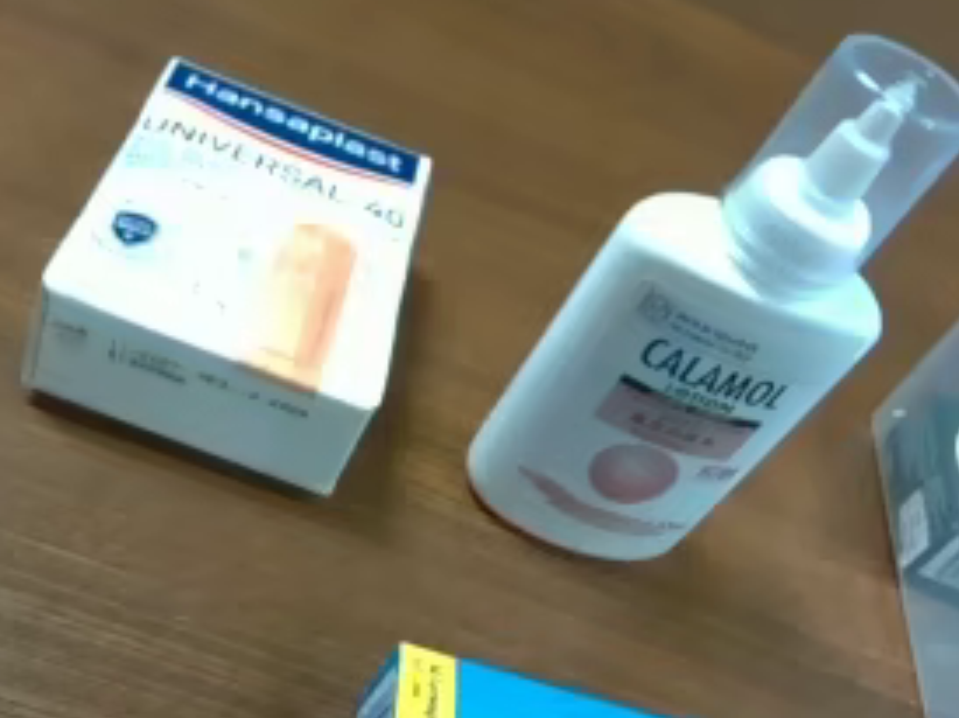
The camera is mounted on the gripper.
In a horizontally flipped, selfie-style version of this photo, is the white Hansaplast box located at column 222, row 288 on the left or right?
right
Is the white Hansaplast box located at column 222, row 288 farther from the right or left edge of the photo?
right
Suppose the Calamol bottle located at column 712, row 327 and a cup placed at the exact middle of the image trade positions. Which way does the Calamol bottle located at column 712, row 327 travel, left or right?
left
